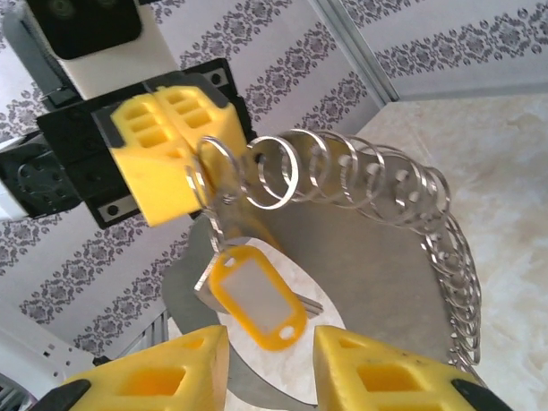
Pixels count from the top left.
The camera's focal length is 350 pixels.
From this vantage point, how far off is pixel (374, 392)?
2.4 in
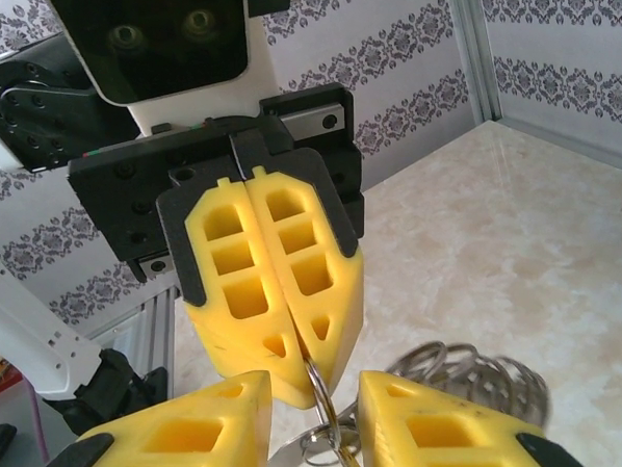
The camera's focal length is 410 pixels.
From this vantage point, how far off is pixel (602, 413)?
13.8 in
